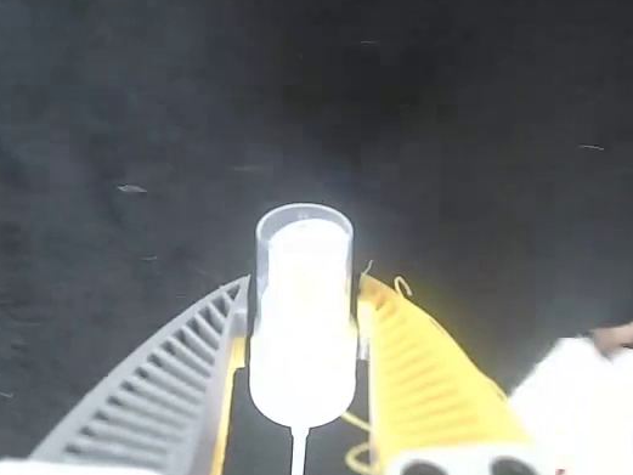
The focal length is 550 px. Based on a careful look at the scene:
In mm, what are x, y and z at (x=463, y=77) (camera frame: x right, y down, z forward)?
(42, -46, 156)

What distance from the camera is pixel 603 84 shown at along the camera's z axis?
165 mm

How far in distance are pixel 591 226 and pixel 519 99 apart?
6.4 centimetres

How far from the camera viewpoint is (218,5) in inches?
5.34

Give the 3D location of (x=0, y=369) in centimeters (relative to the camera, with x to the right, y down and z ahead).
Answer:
(-10.7, 4.5, 19.2)

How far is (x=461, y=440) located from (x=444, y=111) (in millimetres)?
102

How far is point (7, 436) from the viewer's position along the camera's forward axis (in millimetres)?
211

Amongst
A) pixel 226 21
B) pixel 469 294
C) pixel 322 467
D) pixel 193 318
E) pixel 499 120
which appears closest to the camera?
pixel 193 318

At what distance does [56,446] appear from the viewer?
8.0 cm

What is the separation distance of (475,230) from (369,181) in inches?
1.79

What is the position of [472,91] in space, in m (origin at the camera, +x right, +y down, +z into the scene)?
(0.045, -0.042, 0.159)

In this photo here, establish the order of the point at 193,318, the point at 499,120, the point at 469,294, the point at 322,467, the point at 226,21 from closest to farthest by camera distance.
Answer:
the point at 193,318, the point at 226,21, the point at 499,120, the point at 469,294, the point at 322,467

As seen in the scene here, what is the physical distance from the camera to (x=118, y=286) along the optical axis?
0.180m

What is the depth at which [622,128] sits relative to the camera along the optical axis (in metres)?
0.176

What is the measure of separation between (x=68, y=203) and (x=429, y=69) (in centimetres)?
11.0

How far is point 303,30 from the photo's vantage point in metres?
0.142

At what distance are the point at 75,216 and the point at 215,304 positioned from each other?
0.070m

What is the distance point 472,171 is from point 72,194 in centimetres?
12.1

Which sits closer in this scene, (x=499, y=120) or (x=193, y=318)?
(x=193, y=318)

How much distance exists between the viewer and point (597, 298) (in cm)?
22.0

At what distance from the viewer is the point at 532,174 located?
0.181 metres

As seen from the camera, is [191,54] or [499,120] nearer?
[191,54]
